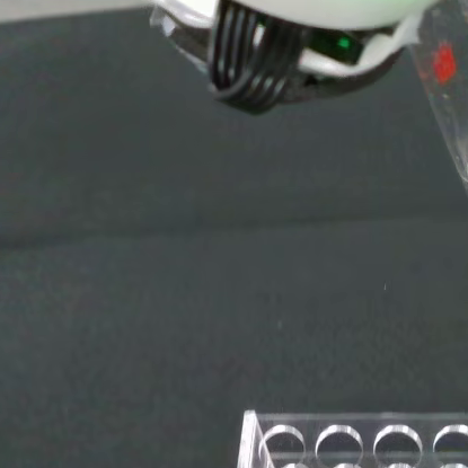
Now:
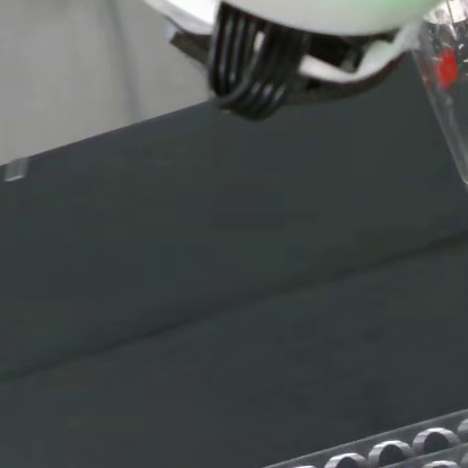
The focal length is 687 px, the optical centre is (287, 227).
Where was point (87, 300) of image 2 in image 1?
[225, 174]
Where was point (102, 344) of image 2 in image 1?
[237, 225]
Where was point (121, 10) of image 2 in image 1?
out of view
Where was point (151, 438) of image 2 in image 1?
[284, 341]
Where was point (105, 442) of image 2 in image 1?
[230, 333]
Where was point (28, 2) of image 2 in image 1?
out of view
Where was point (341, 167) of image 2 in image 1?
out of view
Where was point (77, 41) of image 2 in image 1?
out of view
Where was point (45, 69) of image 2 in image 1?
out of view
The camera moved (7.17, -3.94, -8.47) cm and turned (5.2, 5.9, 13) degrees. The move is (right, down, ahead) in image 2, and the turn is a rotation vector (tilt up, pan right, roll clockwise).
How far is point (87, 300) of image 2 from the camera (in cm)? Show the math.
In image 1: (225, 174)
Lens distortion: small
Corrected for the turn = (225, 174) rotated by (-5.2, -5.9, -13) degrees = (150, 259)
Disparity in x = 150 - 87 = 63 px
Pixels from centre = 150 - 287 = -137 px
Depth = (focal length · move right - pixels from centre · move ahead) / disparity = (687 · 7.17 - (-137) · (-8.47)) / 63 = (4925.79 - 1160.39) / 63 = 3765.4 / 63 = 59.8 cm
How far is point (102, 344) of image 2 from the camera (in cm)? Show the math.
In image 1: (237, 225)
Lens distortion: small
Corrected for the turn = (237, 225) rotated by (-5.2, -5.9, -13) degrees = (173, 307)
Disparity in x = 173 - 102 = 71 px
Pixels from centre = 173 - 287 = -114 px
Depth = (focal length · move right - pixels from centre · move ahead) / disparity = (687 · 7.17 - (-114) · (-8.47)) / 71 = (4925.79 - 965.58) / 71 = 3960.21 / 71 = 55.8 cm
